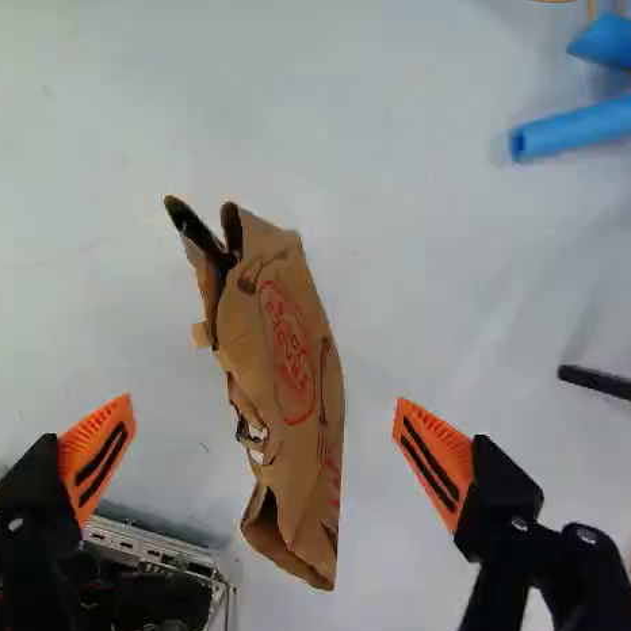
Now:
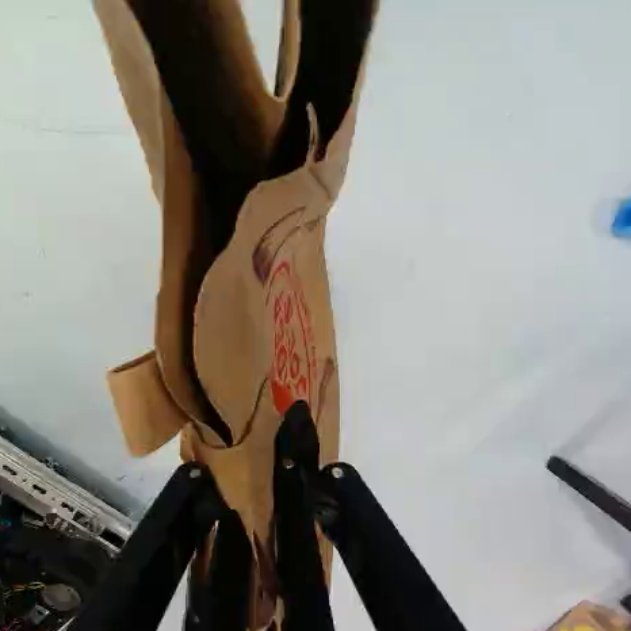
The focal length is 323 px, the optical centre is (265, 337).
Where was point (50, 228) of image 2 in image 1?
[69, 333]
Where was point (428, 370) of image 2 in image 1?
[410, 331]
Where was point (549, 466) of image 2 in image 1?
[561, 375]
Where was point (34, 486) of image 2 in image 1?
[121, 544]
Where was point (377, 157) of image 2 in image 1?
[292, 184]
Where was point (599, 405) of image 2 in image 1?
[580, 305]
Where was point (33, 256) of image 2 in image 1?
[63, 359]
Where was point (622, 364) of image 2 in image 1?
[582, 262]
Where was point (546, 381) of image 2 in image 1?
[519, 302]
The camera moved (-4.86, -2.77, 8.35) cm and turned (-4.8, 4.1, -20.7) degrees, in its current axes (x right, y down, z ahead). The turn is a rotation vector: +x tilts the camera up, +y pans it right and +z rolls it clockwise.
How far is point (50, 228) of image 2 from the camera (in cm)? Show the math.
In image 1: (69, 333)
Lens distortion: small
With the camera's turn undone = (69, 333) rotated by (4.8, -4.1, 20.7) degrees = (53, 228)
Parallax in x = 53 - 50 = 3 px, too small to triangulate
Estimated depth ≈ 45.4 cm
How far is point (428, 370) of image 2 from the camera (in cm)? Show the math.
In image 1: (410, 331)
Lens distortion: small
With the camera's turn undone = (410, 331) rotated by (4.8, -4.1, 20.7) degrees = (381, 351)
Parallax in x = 381 - 428 = -47 px
Pixels from centre = 381 - 265 = 116 px
Depth = (focal length · move right - pixels from centre · move ahead) / parallax = (323 · (-4.86) - 116 · 8.35) / (-47) = (-1569.78 - 968.6) / (-47) = -2538.38 / (-47) = 54.0 cm
